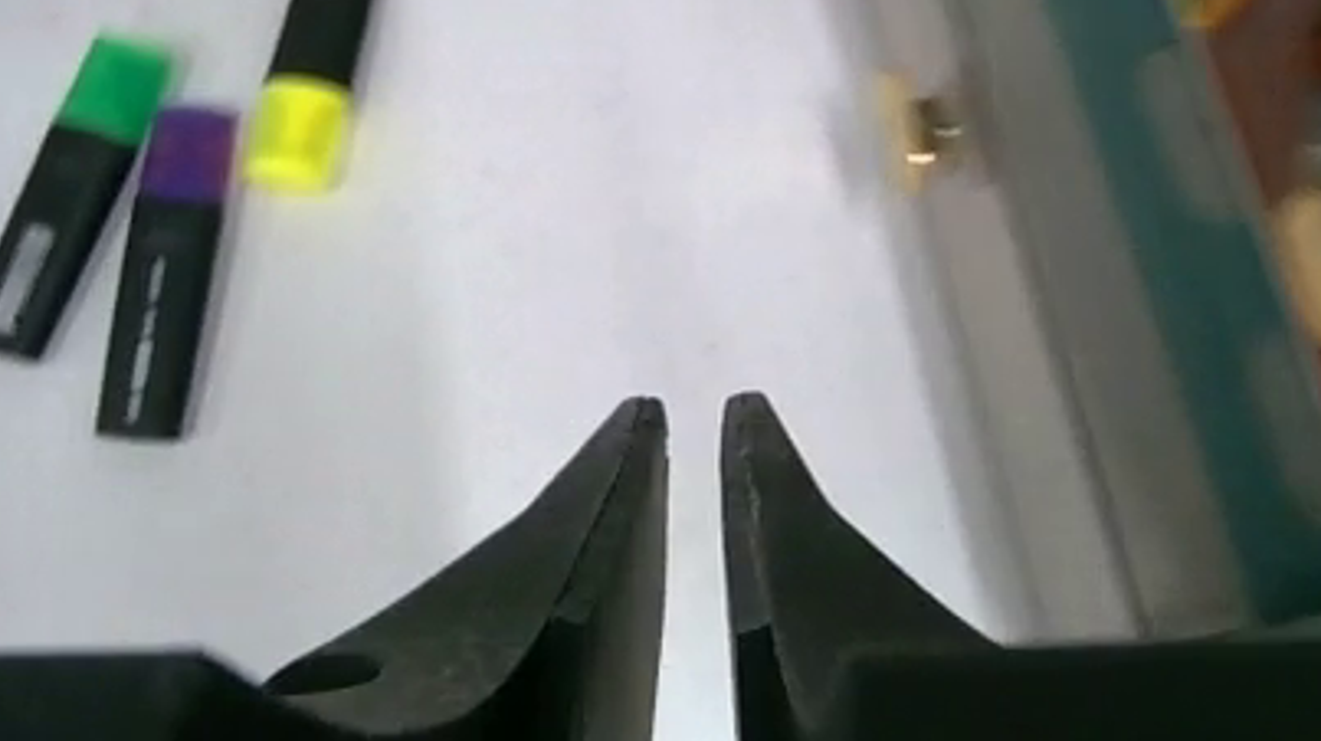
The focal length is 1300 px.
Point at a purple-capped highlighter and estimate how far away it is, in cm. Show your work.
Pixel: (178, 218)
Endpoints: (140, 437), (195, 108)
Size in pixels = sqrt((195 - 140)^2 + (437 - 108)^2) = 334 px
Real size ≈ 10.7 cm
Distance = focal length * real size / size in pixels = 1300 * 10.7 / 334 = 41.6 cm
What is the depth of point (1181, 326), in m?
0.428
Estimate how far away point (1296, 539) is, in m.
0.405
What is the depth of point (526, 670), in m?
0.074
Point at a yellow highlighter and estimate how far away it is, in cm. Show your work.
Pixel: (299, 126)
Endpoints: (280, 39), (361, 55)
Size in pixels = sqrt((361 - 280)^2 + (55 - 39)^2) = 83 px
Real size ≈ 2.6 cm
Distance = focal length * real size / size in pixels = 1300 * 2.6 / 83 = 40.7 cm
